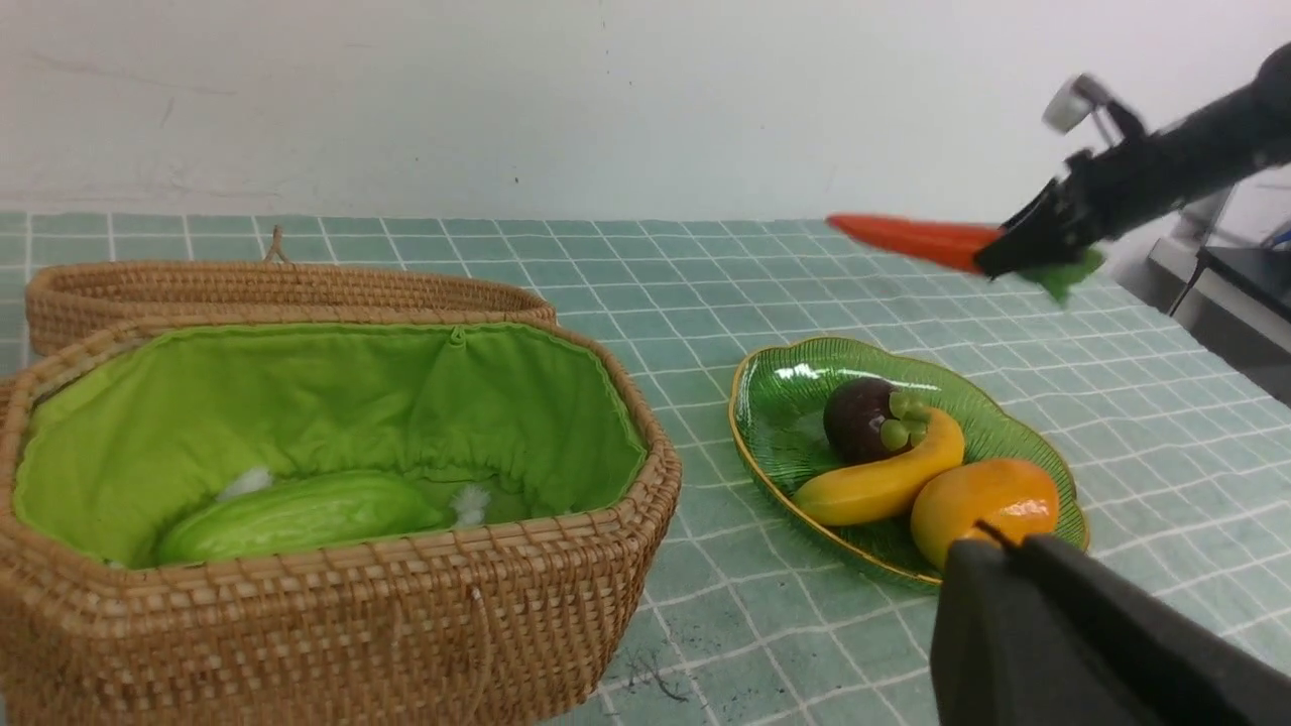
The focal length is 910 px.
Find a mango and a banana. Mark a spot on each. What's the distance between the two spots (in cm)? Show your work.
Mango: pixel (996, 490), depth ≈ 54.9 cm
Banana: pixel (858, 495), depth ≈ 56.1 cm
Gap in the image plane ≈ 8.0 cm
Depth gap = 56.1 - 54.9 = 1.2 cm
Total distance = √(gap in the image plane² + depth gap²) = √(8.0² + 1.2²) = 8.1 cm
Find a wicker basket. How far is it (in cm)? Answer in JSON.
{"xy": [455, 626], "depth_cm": 34.9}
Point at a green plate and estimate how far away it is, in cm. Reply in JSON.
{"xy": [791, 376], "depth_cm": 67.2}
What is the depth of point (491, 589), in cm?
34.7
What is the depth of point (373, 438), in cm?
48.0
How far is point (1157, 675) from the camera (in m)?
0.087
